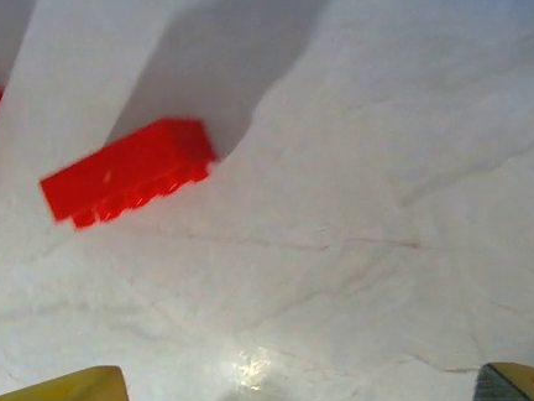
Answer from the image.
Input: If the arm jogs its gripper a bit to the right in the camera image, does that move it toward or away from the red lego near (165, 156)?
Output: away from
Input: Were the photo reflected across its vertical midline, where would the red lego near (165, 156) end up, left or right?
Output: right
